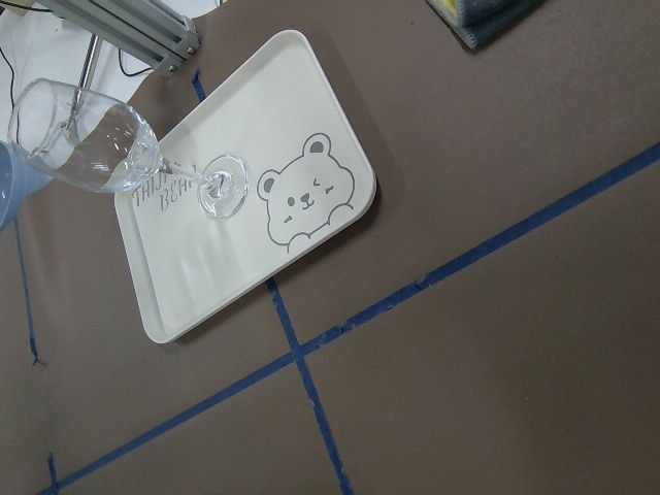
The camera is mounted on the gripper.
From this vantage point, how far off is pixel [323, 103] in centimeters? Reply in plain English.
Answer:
The camera is separated from pixel [323, 103] by 45.1 centimetres.
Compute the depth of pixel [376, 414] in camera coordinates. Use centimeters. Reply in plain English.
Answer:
In this image, the depth of pixel [376, 414] is roughly 38.1 centimetres.
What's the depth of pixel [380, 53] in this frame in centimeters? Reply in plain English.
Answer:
Pixel [380, 53] sits 43.0 centimetres from the camera.
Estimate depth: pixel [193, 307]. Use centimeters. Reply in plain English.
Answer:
From where the picture was taken, pixel [193, 307] is about 50.1 centimetres away.
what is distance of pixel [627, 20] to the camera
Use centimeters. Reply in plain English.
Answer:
Looking through the camera, pixel [627, 20] is about 32.8 centimetres away.
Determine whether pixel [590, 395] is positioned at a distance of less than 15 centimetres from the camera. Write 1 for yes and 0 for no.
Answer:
0
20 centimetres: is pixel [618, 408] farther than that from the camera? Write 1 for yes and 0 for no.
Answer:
1
